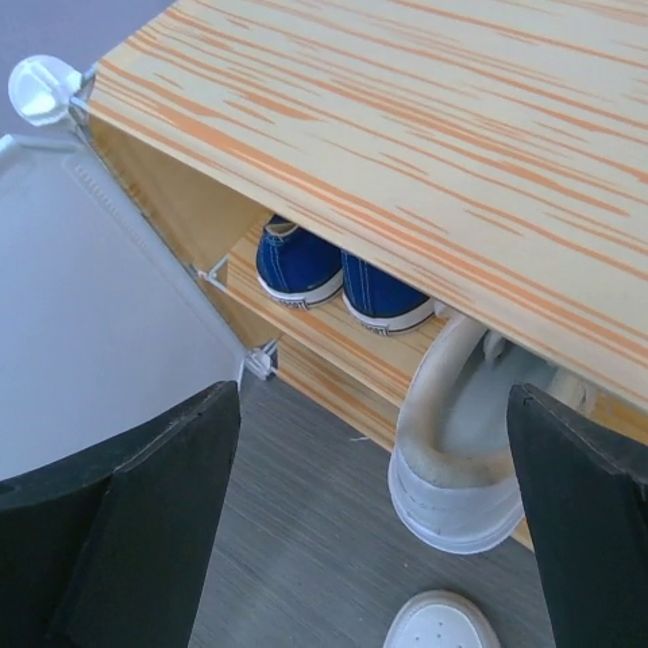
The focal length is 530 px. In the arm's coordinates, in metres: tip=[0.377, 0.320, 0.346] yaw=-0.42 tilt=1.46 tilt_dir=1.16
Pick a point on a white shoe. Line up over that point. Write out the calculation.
White shoe: at (438, 620)
Going straight down, the gripper lands at: (431, 577)
Error right in the image ≈ 0.006 m
Error up in the image ≈ -0.035 m
Image right, in the arm's axes = (cos(yaw), sin(yaw)) = (cos(-0.42), sin(-0.42)) = (0.913, -0.408)
Image up, in the arm's axes = (-sin(yaw), cos(yaw)) = (0.408, 0.913)
Move = error right · image right + error up · image up = 0.006 · (0.913, -0.408) + (-0.035) · (0.408, 0.913) = (-0.009, -0.034) m
Target = tip + move = (0.377, 0.320) + (-0.009, -0.034) = (0.368, 0.286) m
Length of the move = √((-0.009)² + (-0.034)²) = 0.035 m
Already lined up (within 0.02 m)? 0.035 ≥ 0.02, so no
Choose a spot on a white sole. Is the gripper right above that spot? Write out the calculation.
White sole: at (294, 300)
Going straight down, the gripper lands at: (431, 577)
Error right in the image ≈ -0.075 m
Error up in the image ≈ 0.151 m
Image right, in the arm's axes = (cos(yaw), sin(yaw)) = (cos(-0.42), sin(-0.42)) = (0.913, -0.408)
Image up, in the arm's axes = (-sin(yaw), cos(yaw)) = (0.408, 0.913)
Move = error right · image right + error up · image up = -0.075 · (0.913, -0.408) + 0.151 · (0.408, 0.913) = (-0.007, 0.168) m
Target = tip + move = (0.377, 0.320) + (-0.007, 0.168) = (0.370, 0.488) m
Length of the move = √((-0.007)² + 0.168²) = 0.168 m
Lined up (within 0.02 m)? 0.168 ≥ 0.02, so no
